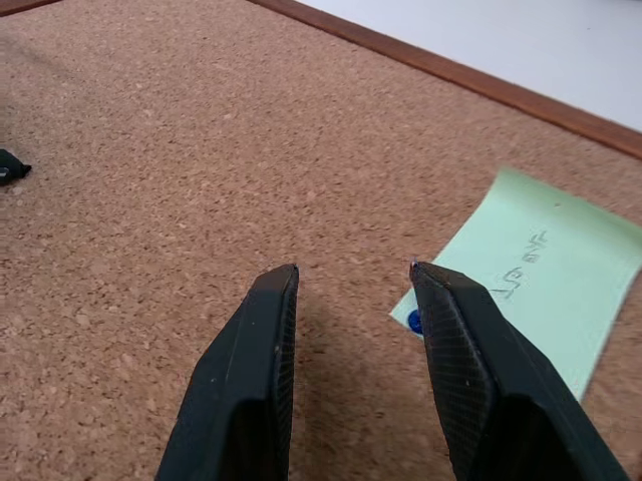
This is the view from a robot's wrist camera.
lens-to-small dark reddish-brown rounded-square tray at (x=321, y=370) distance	not found
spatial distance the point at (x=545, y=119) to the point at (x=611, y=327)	10.7 cm
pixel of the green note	(x=532, y=282)
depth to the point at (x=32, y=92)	18.3 cm
